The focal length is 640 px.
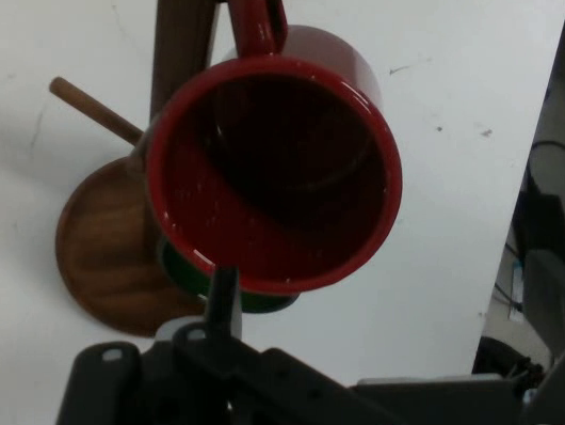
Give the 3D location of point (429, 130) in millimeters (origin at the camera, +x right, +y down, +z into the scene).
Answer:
(136, -76, 600)

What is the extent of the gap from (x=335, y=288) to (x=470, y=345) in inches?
4.63

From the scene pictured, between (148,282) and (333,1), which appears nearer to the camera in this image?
(148,282)

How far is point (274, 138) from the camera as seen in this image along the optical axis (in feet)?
1.04

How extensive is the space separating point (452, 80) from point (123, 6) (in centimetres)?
31.7

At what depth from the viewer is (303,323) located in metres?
0.48

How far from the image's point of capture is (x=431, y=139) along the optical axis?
1.955ft

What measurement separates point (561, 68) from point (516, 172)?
3.374 ft

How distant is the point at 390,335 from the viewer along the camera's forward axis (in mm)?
501

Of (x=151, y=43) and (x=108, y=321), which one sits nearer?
(x=108, y=321)

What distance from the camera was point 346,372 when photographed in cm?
47.4

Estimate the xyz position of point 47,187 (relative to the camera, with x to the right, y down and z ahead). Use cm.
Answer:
(-17.2, -1.8, 47.1)

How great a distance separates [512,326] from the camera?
46.50 inches

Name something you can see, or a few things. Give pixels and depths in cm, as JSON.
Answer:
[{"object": "red enamel mug", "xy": [278, 159], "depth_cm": 32.4}, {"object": "wooden mug tree", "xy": [189, 20], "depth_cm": 24.4}]

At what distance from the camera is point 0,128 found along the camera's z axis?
0.48 m

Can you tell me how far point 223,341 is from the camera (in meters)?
0.13

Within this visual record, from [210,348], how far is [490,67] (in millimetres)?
593

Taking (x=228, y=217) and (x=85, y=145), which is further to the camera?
(x=85, y=145)
